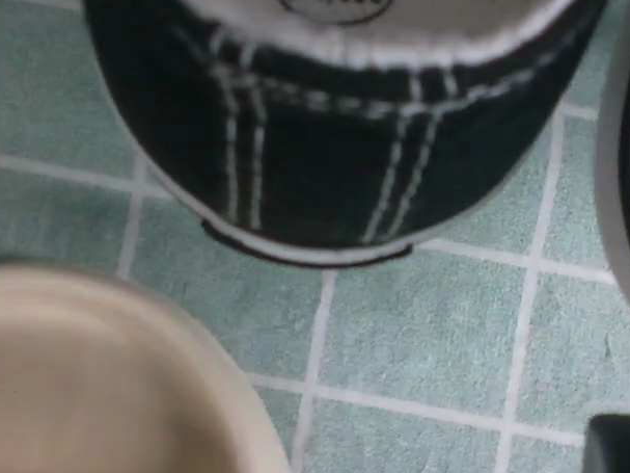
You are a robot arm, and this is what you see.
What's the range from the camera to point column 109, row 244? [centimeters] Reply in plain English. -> In this image, the depth of point column 109, row 244 is roughly 22.3 centimeters.
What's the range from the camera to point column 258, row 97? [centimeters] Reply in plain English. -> In this image, the depth of point column 258, row 97 is roughly 7.7 centimeters.
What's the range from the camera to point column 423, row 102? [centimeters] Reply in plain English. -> In this image, the depth of point column 423, row 102 is roughly 7.7 centimeters.
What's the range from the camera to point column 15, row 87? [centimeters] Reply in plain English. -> In this image, the depth of point column 15, row 87 is roughly 22.5 centimeters.
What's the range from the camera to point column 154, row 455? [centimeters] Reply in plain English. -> In this image, the depth of point column 154, row 455 is roughly 20.3 centimeters.
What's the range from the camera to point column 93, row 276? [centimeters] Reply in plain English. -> In this image, the depth of point column 93, row 276 is roughly 20.1 centimeters.
